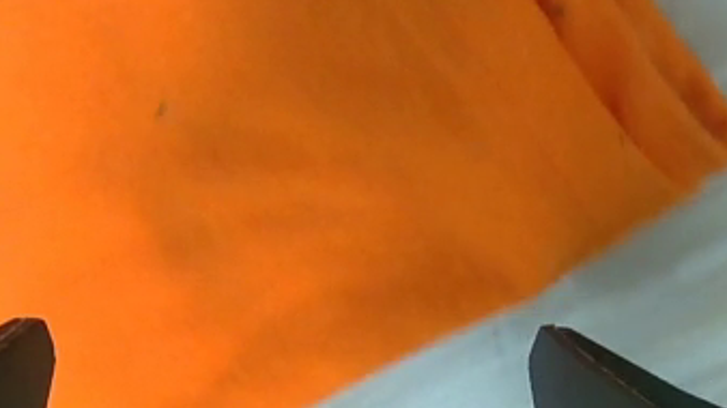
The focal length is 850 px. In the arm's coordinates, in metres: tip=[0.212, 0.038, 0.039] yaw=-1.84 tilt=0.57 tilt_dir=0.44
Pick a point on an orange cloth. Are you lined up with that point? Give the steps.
Orange cloth: pixel (214, 50)
Going straight down, the gripper lands at: (342, 272)
Gap right in the image ≈ -0.027 m
Gap up in the image ≈ 0.044 m
Image right, in the arm's axes = (cos(yaw), sin(yaw)) = (cos(-1.84), sin(-1.84)) = (-0.266, -0.964)
Image up, in the arm's axes = (-sin(yaw), cos(yaw)) = (0.964, -0.266)
Move = gap right × image right + gap up × image up = -0.027 × (-0.266, -0.964) + 0.044 × (0.964, -0.266) = (0.050, 0.014) m
Target = tip + move = (0.212, 0.038) + (0.050, 0.014) = (0.262, 0.052) m
Length of the move = √(0.050² + 0.014²) = 0.052 m
Lined up (within 0.02 m)? 0.052 ≥ 0.02, so no
